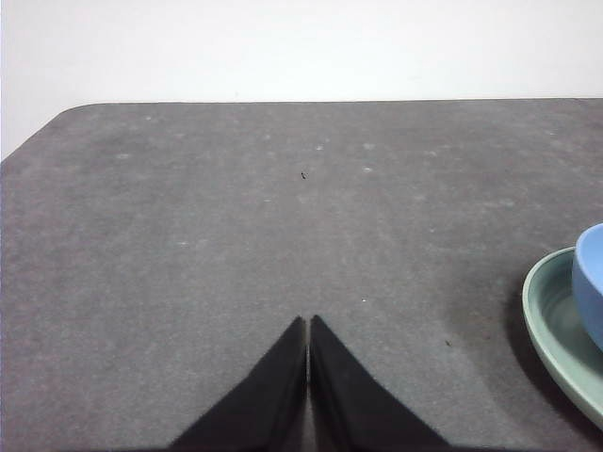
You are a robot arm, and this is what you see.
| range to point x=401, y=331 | 0.279 m |
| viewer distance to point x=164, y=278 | 0.320 m |
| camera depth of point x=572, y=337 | 0.274 m |
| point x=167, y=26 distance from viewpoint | 0.623 m |
